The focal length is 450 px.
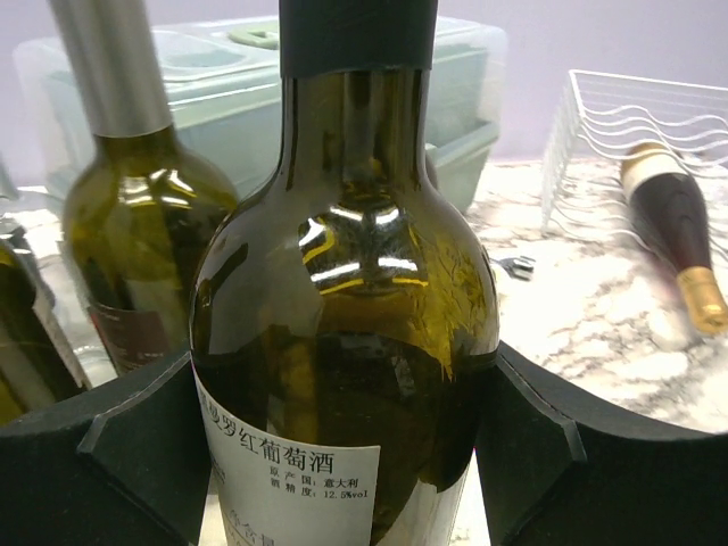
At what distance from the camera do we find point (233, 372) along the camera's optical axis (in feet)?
0.282

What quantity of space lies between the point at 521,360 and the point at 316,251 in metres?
0.060

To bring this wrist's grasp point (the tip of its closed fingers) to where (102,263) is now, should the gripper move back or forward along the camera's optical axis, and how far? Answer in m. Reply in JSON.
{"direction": "forward", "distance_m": 0.026}

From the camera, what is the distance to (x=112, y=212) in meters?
0.169

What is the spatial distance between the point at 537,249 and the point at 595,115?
0.273 meters

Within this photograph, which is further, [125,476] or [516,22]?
[516,22]

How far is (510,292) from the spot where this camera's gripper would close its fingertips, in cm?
34.3

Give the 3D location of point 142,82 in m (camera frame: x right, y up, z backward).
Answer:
(-0.078, 0.068, -0.152)

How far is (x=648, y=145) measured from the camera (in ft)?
1.949

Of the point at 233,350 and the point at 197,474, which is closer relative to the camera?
the point at 233,350

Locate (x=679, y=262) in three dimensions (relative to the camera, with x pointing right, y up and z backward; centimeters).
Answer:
(31.2, 1.6, -44.1)

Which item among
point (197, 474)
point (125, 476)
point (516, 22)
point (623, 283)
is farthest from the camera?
point (516, 22)

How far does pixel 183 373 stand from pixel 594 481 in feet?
0.283

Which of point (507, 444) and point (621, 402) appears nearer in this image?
point (507, 444)

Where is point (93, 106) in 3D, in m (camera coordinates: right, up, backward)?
(-0.095, 0.060, -0.153)

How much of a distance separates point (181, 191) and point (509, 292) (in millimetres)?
360

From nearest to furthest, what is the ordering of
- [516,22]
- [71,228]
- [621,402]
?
1. [71,228]
2. [621,402]
3. [516,22]

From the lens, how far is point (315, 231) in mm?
83

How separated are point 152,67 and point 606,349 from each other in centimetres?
40.3

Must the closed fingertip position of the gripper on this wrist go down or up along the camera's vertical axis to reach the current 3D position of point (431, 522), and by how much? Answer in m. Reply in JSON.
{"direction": "down", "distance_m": 0.041}

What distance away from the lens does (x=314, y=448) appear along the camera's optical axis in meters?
0.083

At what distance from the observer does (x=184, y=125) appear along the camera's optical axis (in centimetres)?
24.5

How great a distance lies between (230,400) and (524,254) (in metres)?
0.477

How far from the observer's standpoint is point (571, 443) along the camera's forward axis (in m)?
0.067

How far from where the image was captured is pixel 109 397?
85mm

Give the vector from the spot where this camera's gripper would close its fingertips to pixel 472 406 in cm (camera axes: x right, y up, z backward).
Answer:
(3.1, -1.0, 4.8)

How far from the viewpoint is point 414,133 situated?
88 mm
